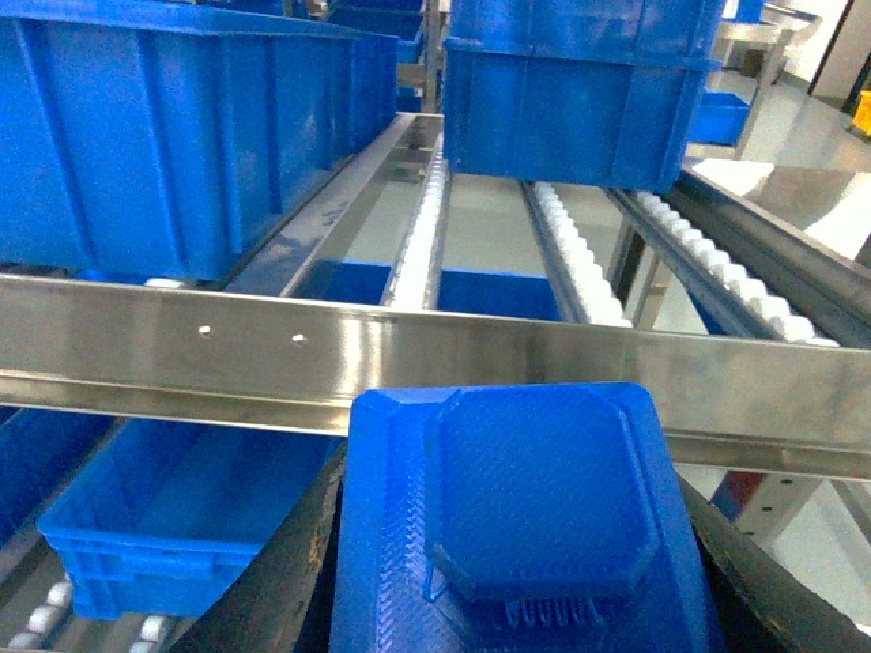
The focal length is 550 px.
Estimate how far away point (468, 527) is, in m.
0.06
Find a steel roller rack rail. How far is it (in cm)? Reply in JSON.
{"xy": [234, 353], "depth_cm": 33.9}
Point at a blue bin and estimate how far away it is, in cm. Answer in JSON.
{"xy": [515, 520], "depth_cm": 6.4}
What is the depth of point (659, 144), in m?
0.73
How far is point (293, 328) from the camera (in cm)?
33.0
